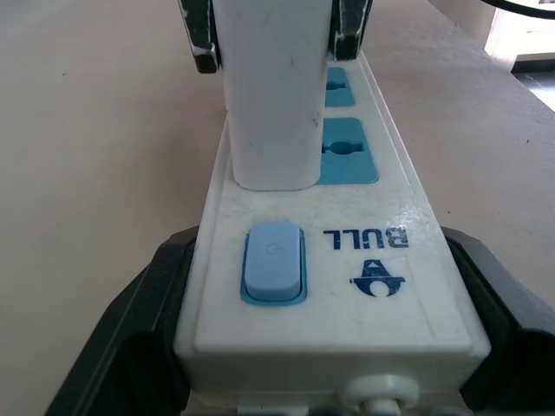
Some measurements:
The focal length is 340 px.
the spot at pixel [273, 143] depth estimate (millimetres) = 79
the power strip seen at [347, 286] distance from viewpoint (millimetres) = 66
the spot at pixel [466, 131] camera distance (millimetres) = 158
